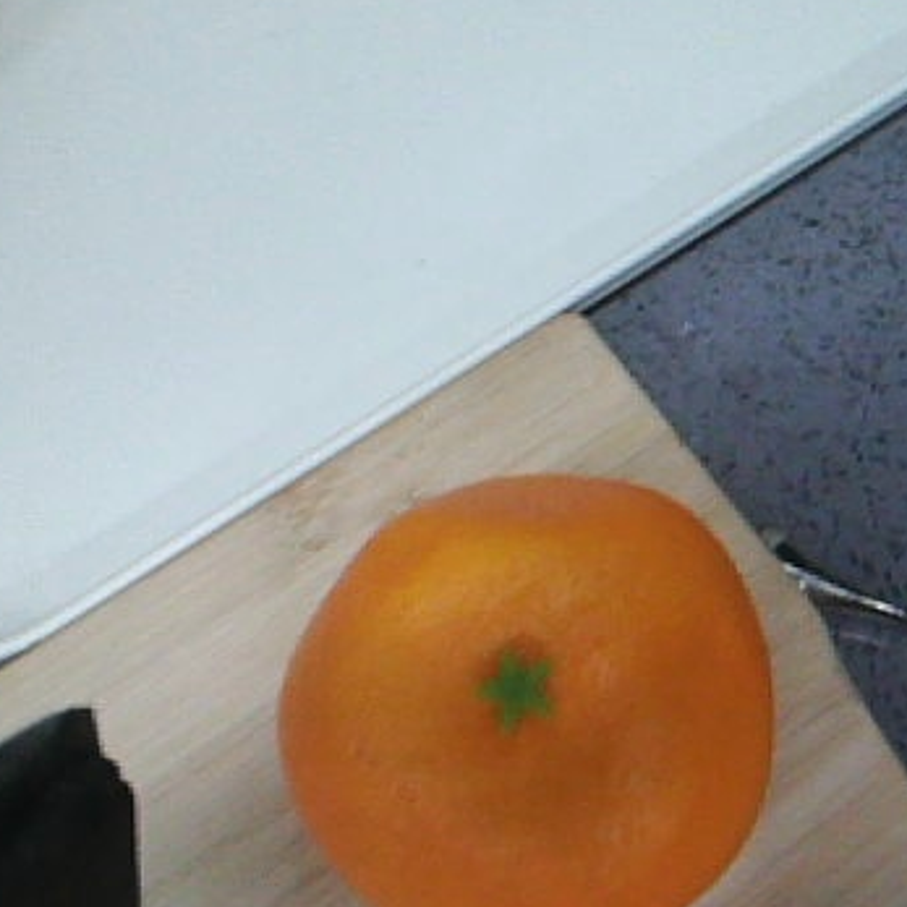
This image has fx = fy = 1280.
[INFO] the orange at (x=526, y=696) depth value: 7 inches.
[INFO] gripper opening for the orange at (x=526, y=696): 3 inches.
